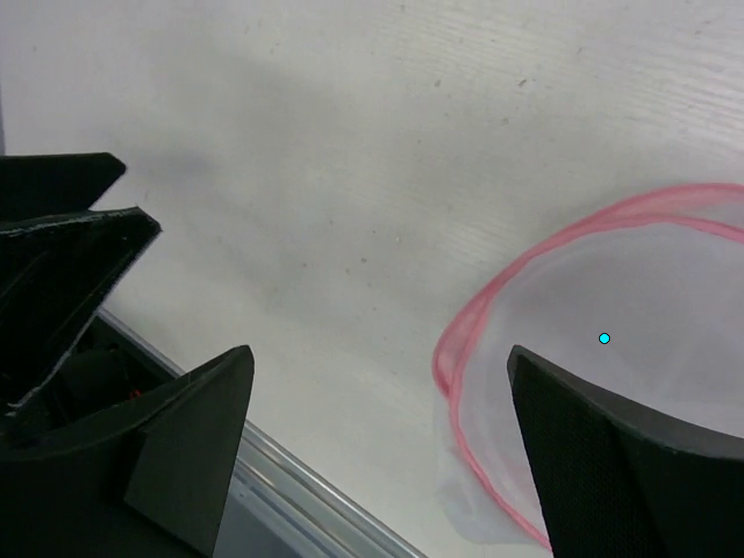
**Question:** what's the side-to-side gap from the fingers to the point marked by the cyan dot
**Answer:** From here, 0.111 meters to the right.

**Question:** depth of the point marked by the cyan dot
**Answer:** Estimated at 0.223 meters.

